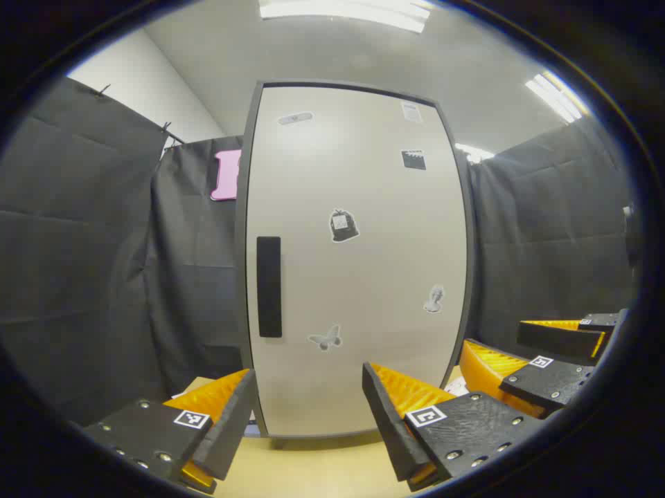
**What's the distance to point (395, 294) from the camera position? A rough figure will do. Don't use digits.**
Thirty-three centimetres.

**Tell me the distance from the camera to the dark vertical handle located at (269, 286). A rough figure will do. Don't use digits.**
Twenty-nine centimetres.

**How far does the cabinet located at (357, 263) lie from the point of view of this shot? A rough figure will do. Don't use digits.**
Thirty-two centimetres.

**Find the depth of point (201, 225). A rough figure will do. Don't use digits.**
Ninety-one centimetres.

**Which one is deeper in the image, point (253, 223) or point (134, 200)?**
Point (134, 200).

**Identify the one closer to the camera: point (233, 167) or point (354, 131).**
Point (354, 131).

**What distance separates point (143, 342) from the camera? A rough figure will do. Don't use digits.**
Sixty-six centimetres.

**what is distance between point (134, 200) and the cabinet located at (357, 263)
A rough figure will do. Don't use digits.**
One hundred eight centimetres.

